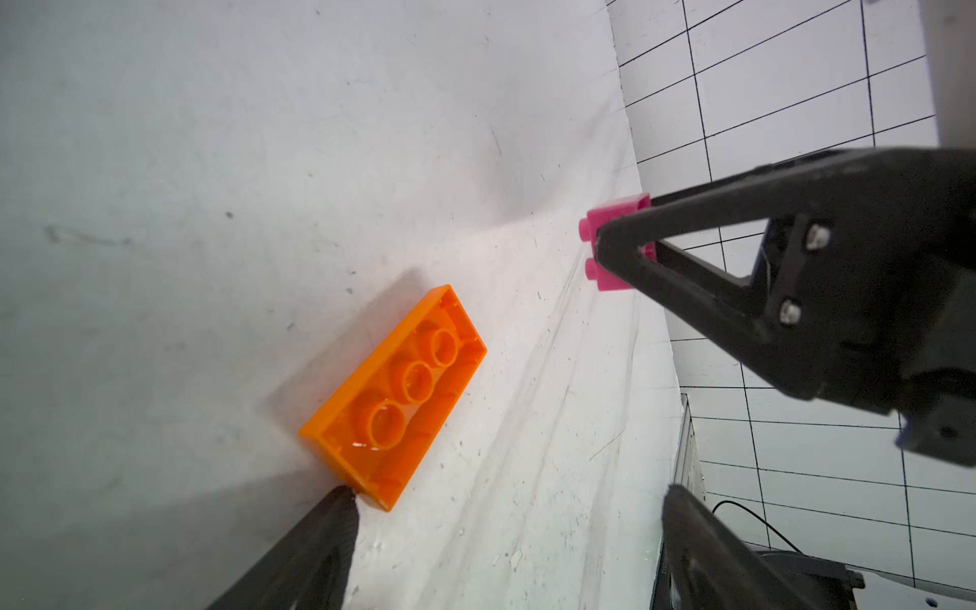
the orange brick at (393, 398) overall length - 0.06 meters
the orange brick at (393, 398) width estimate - 0.03 meters
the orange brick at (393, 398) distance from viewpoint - 0.10 meters
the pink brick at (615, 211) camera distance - 0.14 meters
